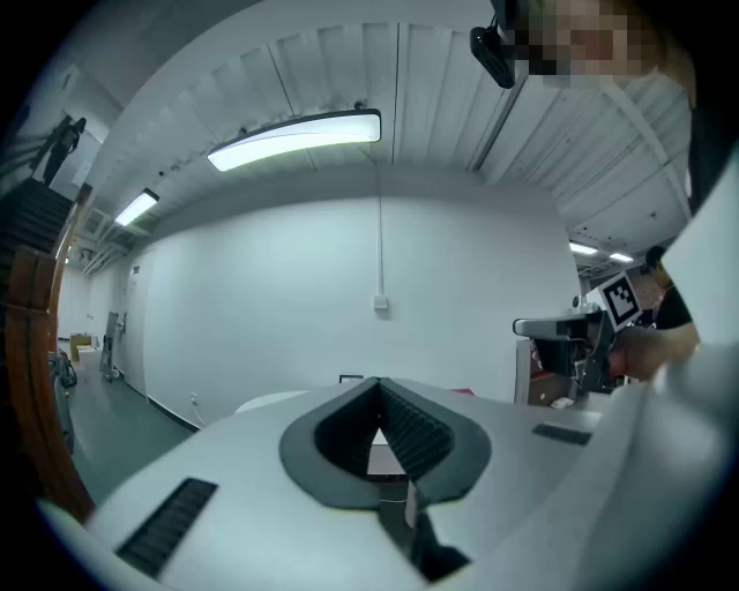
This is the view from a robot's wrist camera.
Operator: Give me the depth of the surface at (x=269, y=289).
(a) 2.65 m
(b) 1.21 m
Robot: (b) 1.21 m
Operator: Estimate how far from the lens the surface at (x=277, y=343) is.
(a) 1.88 m
(b) 1.14 m
Robot: (b) 1.14 m
Operator: What's the distance from my viewpoint to the surface at (x=368, y=239)?
(a) 1.23 m
(b) 0.59 m
Robot: (a) 1.23 m
Operator: Quick sanity check: the surface at (x=310, y=256) more than 0.7 m out from the camera?
(a) No
(b) Yes
Robot: (b) Yes
Operator: Say how far the surface at (x=368, y=239) is from the surface at (x=301, y=291).
(a) 1.33 m
(b) 0.61 m
Robot: (b) 0.61 m
Operator: How far from the camera would you say the surface at (x=402, y=186) is?
(a) 1.30 m
(b) 0.70 m
(c) 2.43 m
Robot: (a) 1.30 m
